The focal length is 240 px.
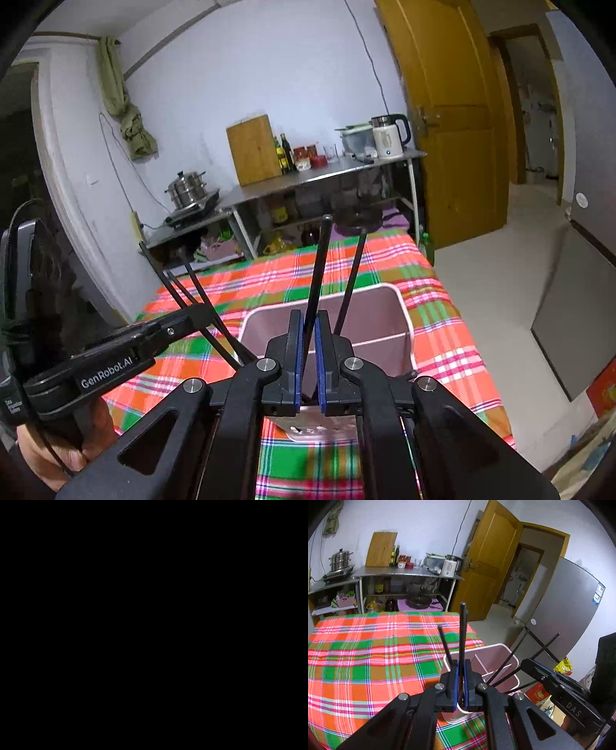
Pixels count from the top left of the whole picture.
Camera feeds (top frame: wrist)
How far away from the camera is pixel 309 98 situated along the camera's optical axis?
1296 millimetres

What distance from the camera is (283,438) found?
0.223 m

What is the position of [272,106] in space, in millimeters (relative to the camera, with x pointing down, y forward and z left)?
(-1002, 1318, 214)

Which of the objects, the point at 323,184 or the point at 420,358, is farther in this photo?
the point at 323,184

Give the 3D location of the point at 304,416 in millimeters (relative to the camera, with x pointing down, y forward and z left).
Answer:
(133, 168, 1)

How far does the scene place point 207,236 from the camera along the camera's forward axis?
135.1 centimetres

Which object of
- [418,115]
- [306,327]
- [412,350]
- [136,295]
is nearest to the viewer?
[306,327]

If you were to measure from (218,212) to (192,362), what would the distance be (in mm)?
1022

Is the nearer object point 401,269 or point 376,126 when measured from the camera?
point 401,269

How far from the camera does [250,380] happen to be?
69 mm

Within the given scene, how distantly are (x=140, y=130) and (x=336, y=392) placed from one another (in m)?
1.960

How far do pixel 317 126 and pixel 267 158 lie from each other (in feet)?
1.320

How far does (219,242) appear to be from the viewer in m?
1.312

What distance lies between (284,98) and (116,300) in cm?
166.8

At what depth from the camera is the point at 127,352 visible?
83 mm

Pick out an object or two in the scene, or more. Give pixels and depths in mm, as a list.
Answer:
- holder (400, 307): 183 mm

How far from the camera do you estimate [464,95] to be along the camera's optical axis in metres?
0.940

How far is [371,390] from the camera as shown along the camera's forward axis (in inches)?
2.50
